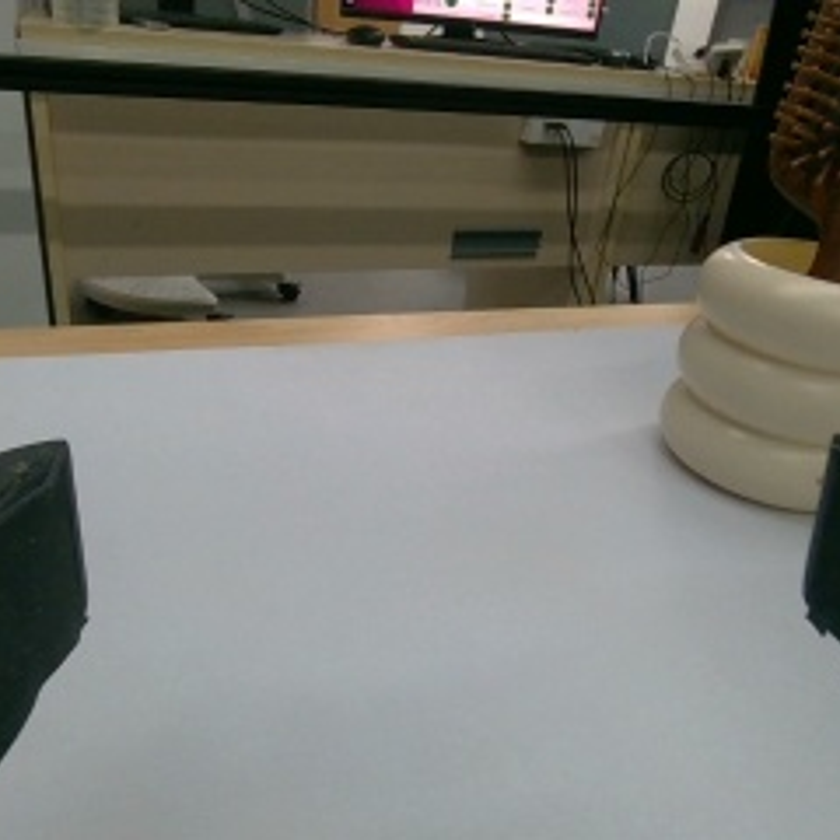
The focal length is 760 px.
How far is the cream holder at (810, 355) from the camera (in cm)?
30.8
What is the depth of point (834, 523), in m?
0.088
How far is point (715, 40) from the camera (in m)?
1.874
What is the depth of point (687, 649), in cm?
24.4
